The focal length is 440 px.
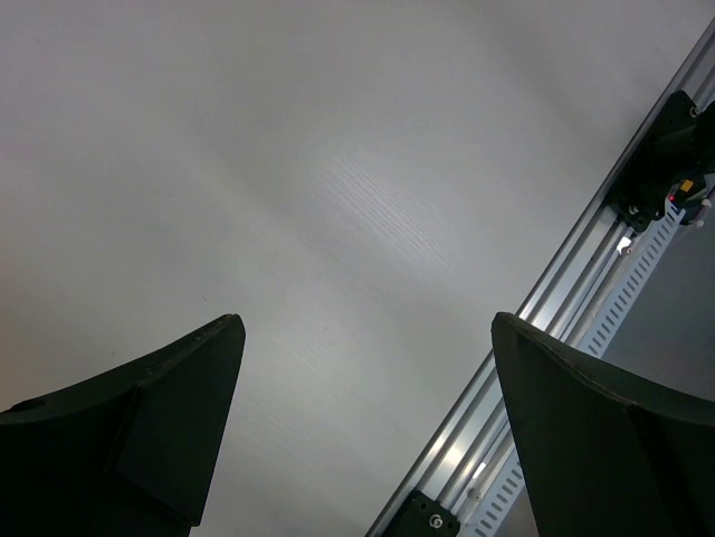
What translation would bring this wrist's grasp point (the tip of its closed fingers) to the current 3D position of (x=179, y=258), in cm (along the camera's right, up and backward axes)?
(-16.3, 2.8, -23.4)

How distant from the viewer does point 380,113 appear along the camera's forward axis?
444 millimetres

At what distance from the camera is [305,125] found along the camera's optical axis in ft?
1.376

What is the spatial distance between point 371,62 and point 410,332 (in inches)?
11.01

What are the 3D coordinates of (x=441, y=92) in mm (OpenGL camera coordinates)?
(84, 190, -467)

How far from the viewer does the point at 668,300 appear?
0.571 metres

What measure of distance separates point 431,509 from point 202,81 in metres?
0.479

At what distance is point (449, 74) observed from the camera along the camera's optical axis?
18.51 inches

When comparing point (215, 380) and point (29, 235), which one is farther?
point (29, 235)

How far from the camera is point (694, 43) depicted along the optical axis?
0.593 metres

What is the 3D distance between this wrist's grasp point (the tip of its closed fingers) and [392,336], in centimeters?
30.5

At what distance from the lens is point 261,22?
0.406m

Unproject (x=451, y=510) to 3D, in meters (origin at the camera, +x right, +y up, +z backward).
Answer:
(0.096, -0.260, -0.467)

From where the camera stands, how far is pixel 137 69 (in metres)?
0.373

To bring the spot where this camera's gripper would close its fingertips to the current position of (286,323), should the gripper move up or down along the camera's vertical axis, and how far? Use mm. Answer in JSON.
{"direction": "down", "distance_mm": 32}

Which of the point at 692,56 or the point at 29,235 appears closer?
the point at 29,235

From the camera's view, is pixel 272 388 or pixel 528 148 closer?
pixel 272 388

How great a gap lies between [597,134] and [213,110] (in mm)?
450

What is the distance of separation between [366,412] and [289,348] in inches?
4.07

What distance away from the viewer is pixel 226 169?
396 mm

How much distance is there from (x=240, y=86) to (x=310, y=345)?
25.0cm

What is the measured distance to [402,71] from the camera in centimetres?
45.2

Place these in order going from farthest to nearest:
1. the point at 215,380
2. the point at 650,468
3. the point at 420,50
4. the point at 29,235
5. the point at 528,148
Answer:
the point at 528,148 → the point at 420,50 → the point at 29,235 → the point at 215,380 → the point at 650,468

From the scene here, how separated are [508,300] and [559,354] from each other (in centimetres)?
40.8

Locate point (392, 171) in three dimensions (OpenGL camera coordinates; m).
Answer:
(0.030, 0.100, -0.449)

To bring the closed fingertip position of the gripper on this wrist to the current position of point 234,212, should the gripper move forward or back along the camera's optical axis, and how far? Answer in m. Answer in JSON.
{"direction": "forward", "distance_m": 0.249}

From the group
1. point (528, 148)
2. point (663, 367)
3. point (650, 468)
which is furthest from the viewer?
point (663, 367)
